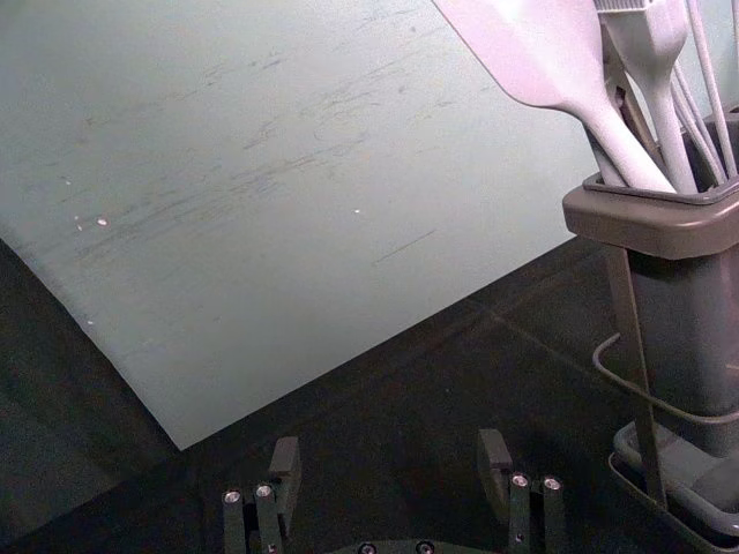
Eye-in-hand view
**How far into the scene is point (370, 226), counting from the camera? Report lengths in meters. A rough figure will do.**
Somewhere near 0.72 meters.

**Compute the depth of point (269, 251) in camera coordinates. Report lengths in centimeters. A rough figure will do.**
It's 68 centimeters away.

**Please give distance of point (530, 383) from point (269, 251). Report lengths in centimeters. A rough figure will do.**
I get 43 centimeters.

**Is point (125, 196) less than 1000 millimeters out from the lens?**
Yep.

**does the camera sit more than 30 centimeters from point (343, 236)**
Yep.

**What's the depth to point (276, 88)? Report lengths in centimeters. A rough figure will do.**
I'd estimate 61 centimeters.

